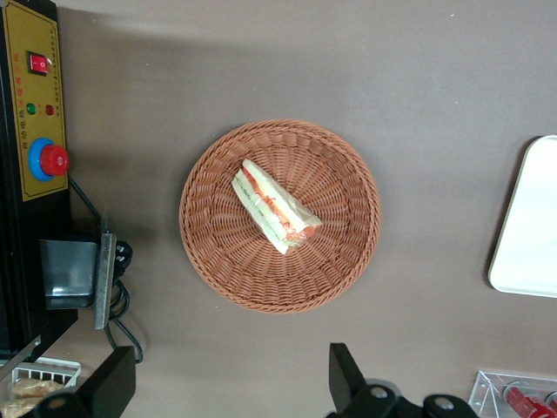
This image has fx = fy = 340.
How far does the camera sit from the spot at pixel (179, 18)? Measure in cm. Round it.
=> 48cm
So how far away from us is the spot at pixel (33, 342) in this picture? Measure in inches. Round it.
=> 18in
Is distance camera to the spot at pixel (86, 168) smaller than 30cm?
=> no
